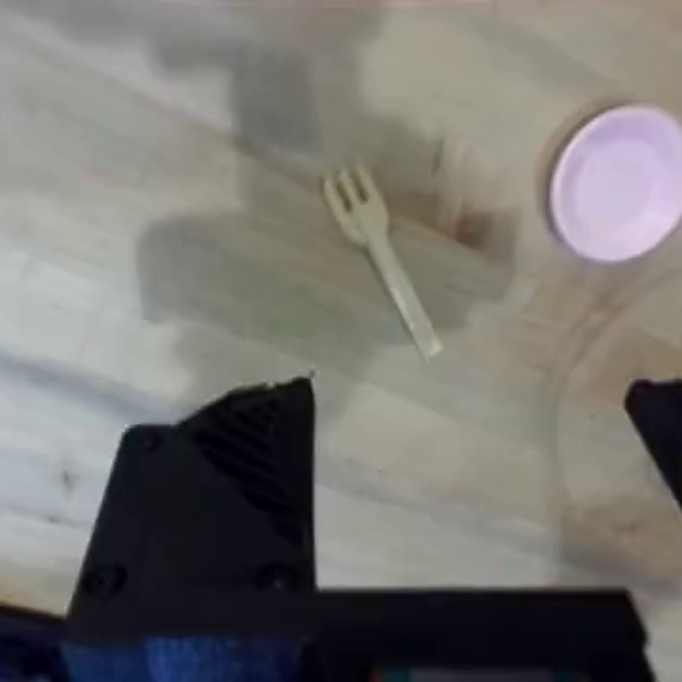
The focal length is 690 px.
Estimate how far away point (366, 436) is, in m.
0.390
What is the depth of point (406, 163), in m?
0.340
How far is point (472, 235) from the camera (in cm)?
36.0
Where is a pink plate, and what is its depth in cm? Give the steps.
Position in the image: (624, 182)
Edge pixels: (588, 257), (650, 107)
Apparent span = √((650 - 588)² + (257 - 107)²) = 162 px
Actual span ≈ 7.8 cm
Distance = focal length × actual span / apparent span = 690 × 7.8 / 162 = 33.2 cm
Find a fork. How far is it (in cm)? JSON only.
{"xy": [383, 256], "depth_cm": 35.3}
